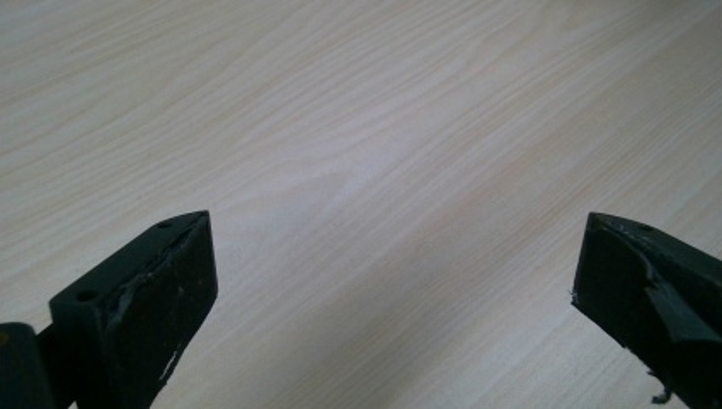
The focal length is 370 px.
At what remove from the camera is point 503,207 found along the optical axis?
8.26 inches

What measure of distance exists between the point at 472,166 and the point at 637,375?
0.433 ft

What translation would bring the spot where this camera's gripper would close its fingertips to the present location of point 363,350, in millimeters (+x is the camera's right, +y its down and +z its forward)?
(-8, 63, 64)

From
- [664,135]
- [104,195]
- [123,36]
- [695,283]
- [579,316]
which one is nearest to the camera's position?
[695,283]

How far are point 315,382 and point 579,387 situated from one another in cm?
12.5

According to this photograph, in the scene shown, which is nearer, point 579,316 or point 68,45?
point 579,316

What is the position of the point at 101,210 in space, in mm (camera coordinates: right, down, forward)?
(-144, 3, 204)

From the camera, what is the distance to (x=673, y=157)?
8.88 inches

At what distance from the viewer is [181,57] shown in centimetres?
24.9

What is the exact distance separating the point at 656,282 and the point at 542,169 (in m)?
0.17

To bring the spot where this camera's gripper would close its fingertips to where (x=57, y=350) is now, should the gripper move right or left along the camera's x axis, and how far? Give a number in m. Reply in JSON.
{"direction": "left", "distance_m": 0.057}

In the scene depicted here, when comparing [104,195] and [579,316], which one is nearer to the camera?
[579,316]

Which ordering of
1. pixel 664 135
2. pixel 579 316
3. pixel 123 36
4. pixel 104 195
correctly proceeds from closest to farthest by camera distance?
pixel 579 316 → pixel 104 195 → pixel 664 135 → pixel 123 36

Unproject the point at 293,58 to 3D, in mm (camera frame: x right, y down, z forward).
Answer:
(-46, -99, 250)

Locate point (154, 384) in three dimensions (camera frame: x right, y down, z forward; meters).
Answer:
(-0.038, 0.033, 0.068)

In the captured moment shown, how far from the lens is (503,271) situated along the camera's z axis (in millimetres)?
195

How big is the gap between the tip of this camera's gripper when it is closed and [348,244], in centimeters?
8.8

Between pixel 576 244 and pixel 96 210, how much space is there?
0.27 m

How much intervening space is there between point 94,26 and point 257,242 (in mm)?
207

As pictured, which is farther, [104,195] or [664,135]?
[664,135]

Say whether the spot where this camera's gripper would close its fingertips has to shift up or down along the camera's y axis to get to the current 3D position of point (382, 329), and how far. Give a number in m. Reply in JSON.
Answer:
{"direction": "down", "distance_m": 0.054}

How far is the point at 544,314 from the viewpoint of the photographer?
0.19 m

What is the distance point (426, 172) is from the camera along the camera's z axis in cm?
21.7

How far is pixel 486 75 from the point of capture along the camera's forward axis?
248mm

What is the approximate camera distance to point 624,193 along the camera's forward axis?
0.705ft

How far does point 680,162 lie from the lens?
0.22 metres

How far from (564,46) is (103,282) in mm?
301
